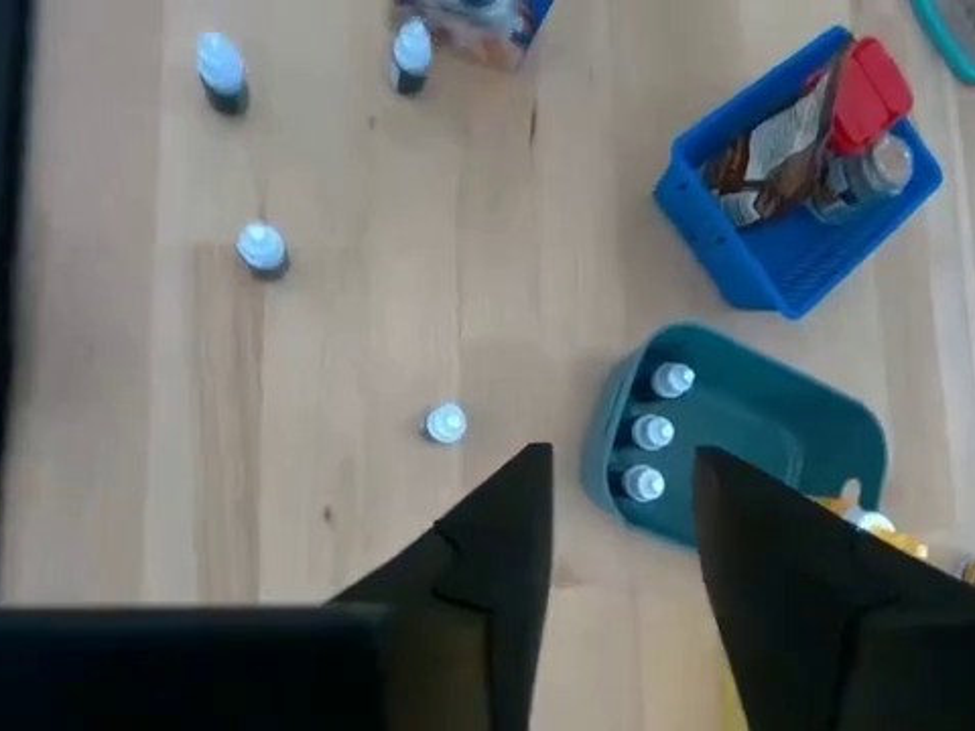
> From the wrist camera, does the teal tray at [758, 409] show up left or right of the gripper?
Right
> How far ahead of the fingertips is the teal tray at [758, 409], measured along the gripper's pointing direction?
252 mm
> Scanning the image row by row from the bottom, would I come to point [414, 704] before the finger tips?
Yes
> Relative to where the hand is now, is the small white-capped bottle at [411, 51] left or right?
Left
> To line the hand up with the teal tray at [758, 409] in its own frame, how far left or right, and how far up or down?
99 mm right, then 103 mm down
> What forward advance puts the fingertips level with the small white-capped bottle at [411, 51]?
255 mm
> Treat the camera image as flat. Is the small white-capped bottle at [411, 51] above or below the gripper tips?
Above
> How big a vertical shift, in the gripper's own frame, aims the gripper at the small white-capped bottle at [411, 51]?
85 mm up
